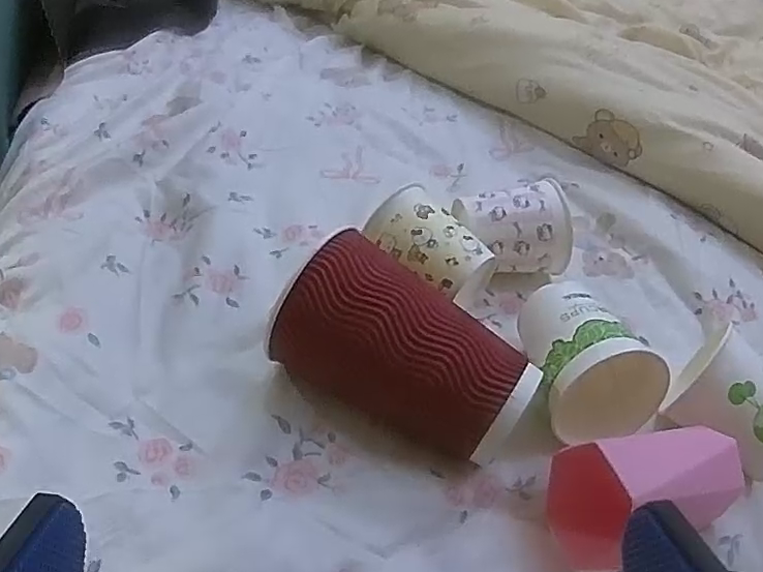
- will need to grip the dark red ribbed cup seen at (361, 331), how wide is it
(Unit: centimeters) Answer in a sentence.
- From the image, the width of the dark red ribbed cup seen at (361, 331) is estimated at 7.1 centimeters.
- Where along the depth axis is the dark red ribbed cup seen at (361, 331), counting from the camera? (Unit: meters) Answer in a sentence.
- In camera coordinates, the dark red ribbed cup seen at (361, 331) has a depth of 0.306 meters.
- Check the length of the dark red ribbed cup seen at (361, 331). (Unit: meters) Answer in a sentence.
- The true length of the dark red ribbed cup seen at (361, 331), not its pixel size, is 0.127 meters.
